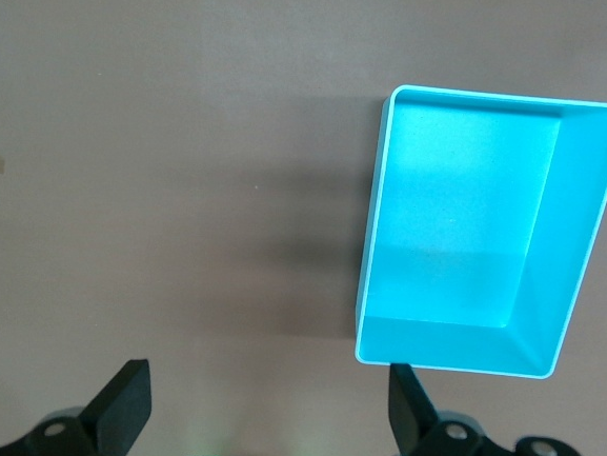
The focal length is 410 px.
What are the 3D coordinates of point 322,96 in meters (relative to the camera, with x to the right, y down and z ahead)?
(0.023, -0.162, 0.499)

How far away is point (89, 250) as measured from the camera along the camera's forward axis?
56.5cm

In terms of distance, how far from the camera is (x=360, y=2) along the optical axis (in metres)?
0.468

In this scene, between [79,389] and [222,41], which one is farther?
[79,389]

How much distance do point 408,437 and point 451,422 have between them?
0.059 ft

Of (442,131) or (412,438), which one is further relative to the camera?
(442,131)

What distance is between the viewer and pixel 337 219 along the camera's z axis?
1.784 feet

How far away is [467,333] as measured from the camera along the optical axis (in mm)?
564

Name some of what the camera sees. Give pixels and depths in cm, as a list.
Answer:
- bin [487, 234]: 54.5 cm

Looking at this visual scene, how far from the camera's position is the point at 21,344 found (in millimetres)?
612

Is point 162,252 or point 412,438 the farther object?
point 162,252

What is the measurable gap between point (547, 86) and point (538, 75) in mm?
19

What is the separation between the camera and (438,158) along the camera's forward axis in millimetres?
517

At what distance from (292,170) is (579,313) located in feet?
1.479

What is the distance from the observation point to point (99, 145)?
523mm

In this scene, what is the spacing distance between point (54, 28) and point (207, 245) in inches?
12.77

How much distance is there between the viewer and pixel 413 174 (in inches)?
20.62

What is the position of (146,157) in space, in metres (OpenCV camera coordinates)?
(-0.204, -0.092, 0.526)
